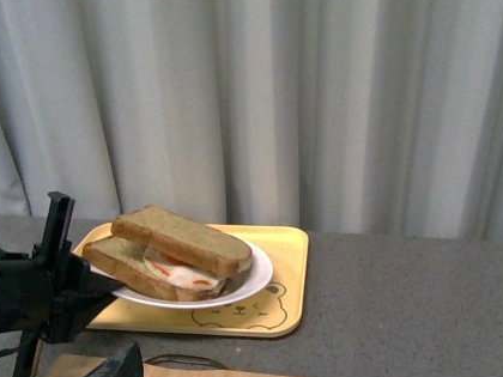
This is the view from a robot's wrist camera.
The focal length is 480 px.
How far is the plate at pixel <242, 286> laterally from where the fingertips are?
Maybe 6.1 centimeters to the left.
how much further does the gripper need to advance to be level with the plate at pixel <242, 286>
It's 36.5 centimeters.
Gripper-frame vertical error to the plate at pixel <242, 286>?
You'd move 23.6 centimeters down.
